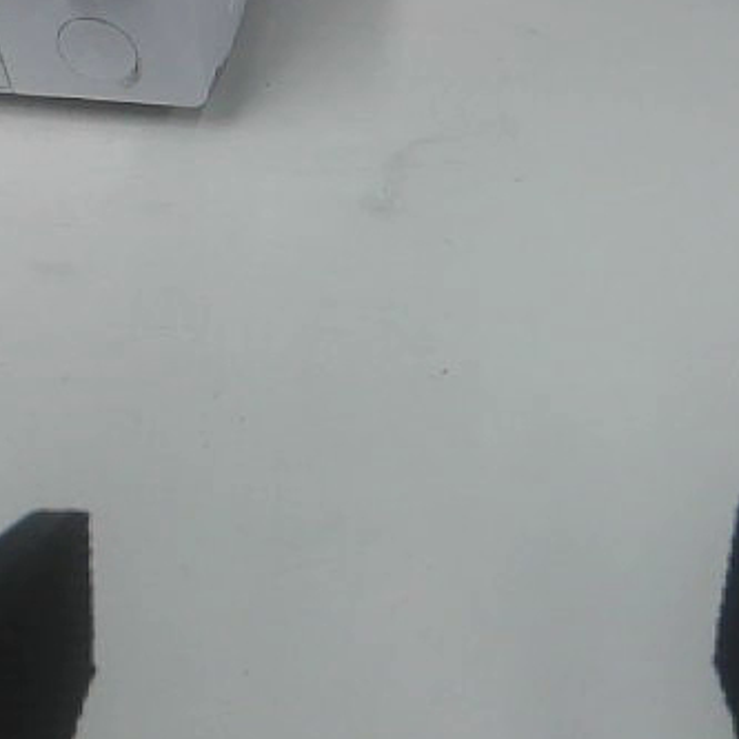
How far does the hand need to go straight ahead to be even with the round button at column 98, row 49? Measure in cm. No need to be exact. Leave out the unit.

41

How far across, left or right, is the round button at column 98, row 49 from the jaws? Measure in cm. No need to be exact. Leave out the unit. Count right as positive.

-13

